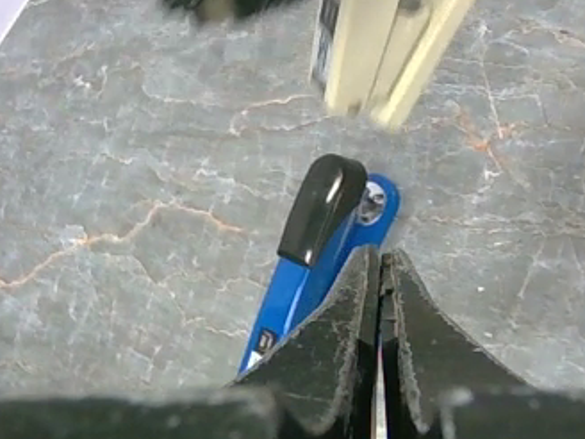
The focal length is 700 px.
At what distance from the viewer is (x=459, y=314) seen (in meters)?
0.39

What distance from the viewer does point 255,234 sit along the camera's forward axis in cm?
47.0

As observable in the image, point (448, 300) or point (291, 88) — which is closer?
point (448, 300)

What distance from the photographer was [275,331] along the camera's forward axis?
39.1cm

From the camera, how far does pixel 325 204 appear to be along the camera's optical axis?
38.3 centimetres

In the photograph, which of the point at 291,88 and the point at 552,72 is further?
the point at 291,88

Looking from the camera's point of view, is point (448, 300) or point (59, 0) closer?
point (448, 300)

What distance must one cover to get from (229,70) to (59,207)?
171mm

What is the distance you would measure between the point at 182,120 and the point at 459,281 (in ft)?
0.83

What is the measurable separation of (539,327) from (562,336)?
13 millimetres

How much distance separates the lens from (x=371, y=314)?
0.11 metres

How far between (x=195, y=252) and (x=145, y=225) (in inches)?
2.05

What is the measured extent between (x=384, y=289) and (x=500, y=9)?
1.207 feet

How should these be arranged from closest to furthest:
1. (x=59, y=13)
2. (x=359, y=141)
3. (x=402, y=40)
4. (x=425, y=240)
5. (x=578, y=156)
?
(x=402, y=40) → (x=578, y=156) → (x=425, y=240) → (x=359, y=141) → (x=59, y=13)

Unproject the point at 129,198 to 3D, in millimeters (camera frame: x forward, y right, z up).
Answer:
(536, -119, 16)

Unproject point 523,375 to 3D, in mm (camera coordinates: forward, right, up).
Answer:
(359, 121, -82)

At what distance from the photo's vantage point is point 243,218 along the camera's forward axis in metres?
0.48

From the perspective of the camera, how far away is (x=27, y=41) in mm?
661

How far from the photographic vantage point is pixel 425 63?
25.6 cm

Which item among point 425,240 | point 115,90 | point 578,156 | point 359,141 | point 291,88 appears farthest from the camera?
point 115,90

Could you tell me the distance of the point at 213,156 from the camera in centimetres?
51.0

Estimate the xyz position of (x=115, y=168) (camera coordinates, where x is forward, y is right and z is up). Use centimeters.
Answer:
(55.3, -13.3, 3.9)

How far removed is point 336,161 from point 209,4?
0.697ft
